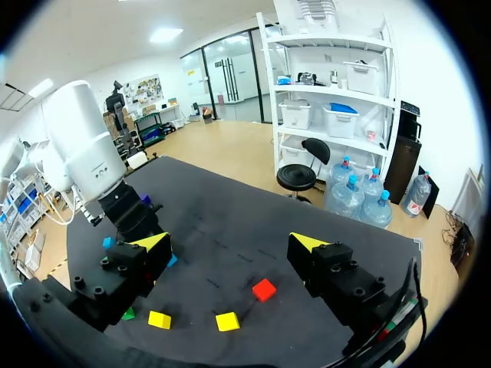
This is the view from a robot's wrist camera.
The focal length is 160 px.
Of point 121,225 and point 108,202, point 108,202 is higher.
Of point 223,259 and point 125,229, point 223,259 is lower.
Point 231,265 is 0 cm above the table.
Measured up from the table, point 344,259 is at 24 cm.
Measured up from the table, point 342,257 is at 24 cm.
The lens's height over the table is 31 cm.
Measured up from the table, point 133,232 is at 15 cm.
